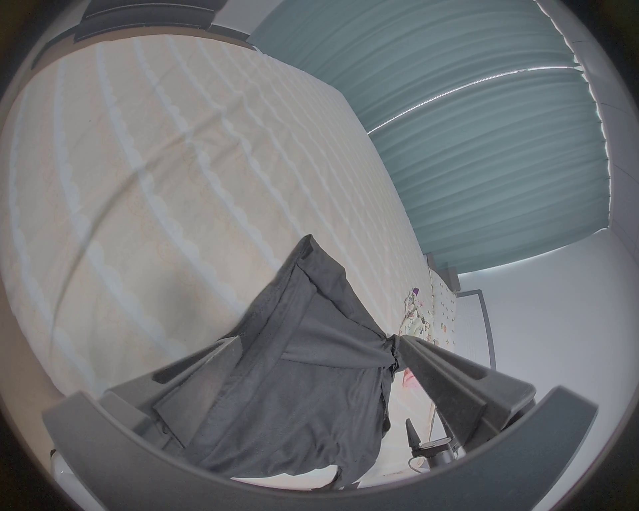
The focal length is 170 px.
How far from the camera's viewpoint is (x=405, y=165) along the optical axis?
4.188ft

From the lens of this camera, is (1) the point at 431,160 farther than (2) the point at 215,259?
Yes

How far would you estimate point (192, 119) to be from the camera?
0.163 metres

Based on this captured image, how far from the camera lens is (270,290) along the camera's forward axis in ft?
0.679

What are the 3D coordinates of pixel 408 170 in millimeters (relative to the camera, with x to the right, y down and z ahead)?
(771, -727, 1291)

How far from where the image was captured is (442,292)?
1206mm

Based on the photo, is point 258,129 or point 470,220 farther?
point 470,220

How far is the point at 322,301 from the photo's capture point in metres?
0.271

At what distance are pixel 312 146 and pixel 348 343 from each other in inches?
17.39

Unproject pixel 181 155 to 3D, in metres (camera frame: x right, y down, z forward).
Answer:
(-0.161, -0.117, 0.151)

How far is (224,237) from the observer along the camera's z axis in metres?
0.183

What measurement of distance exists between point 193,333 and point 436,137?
66.89 inches

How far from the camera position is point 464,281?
4.850ft

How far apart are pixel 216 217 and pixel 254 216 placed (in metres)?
0.053

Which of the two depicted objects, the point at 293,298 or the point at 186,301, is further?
the point at 293,298

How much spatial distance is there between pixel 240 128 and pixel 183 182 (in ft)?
0.470

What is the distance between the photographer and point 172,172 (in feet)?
0.468

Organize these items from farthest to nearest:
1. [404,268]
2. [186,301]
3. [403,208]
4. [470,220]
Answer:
[470,220] > [403,208] > [404,268] > [186,301]

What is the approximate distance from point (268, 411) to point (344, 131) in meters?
0.850

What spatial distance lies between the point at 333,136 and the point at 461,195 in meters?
1.377

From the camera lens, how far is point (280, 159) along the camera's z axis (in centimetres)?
27.9

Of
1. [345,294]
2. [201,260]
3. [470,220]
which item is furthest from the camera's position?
[470,220]

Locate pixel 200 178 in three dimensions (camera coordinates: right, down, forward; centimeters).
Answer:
(-14.0, -9.1, 16.9)
